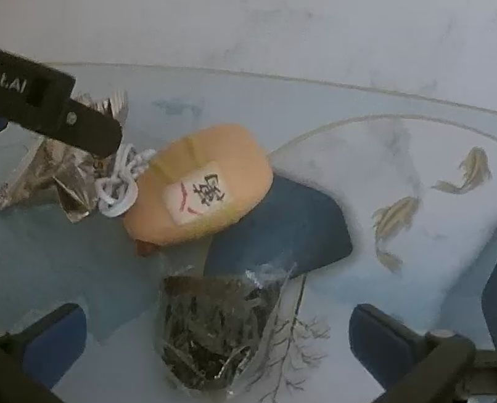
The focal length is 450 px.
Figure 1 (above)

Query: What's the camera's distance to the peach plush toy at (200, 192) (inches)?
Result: Close to 8.1 inches.
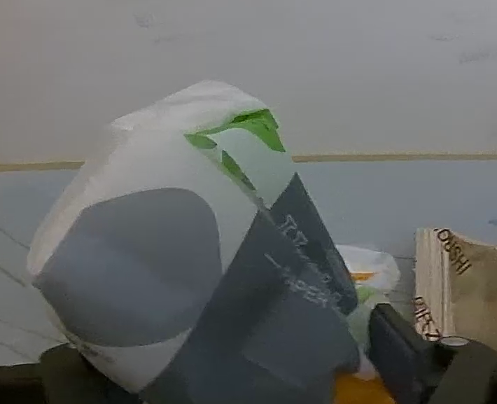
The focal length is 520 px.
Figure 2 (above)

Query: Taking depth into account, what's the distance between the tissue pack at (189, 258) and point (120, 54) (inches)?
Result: ~7.7 inches
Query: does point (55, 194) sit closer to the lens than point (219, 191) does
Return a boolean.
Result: False
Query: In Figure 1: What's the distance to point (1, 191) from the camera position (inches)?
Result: Somewhere near 10.3 inches.
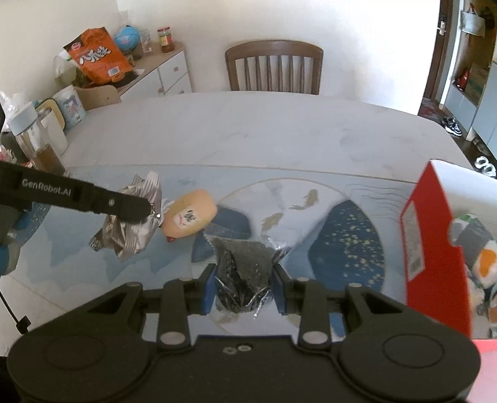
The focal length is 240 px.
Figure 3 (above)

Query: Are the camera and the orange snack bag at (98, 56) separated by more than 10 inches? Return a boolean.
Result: True
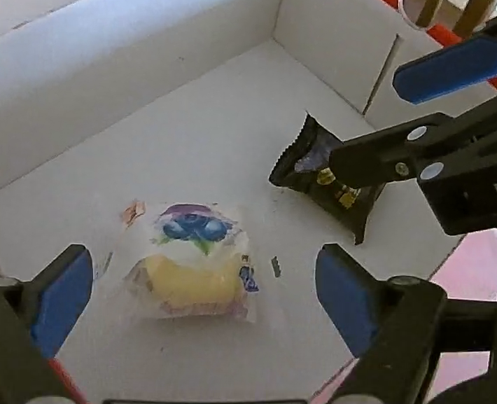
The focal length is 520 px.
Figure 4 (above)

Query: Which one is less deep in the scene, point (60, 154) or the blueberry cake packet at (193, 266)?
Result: The blueberry cake packet at (193, 266) is closest.
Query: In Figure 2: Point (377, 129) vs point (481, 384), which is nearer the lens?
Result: Point (481, 384), it seems.
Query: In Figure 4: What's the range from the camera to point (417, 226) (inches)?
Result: Looks like 13.4 inches.
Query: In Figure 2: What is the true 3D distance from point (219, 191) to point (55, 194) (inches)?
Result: Looks like 5.1 inches.
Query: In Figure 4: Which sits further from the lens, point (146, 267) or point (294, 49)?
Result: Point (294, 49) is the more distant one.
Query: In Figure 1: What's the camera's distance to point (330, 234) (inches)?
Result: The depth is 9.5 inches.
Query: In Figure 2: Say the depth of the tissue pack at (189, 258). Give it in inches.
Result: It's roughly 3.6 inches from the lens.
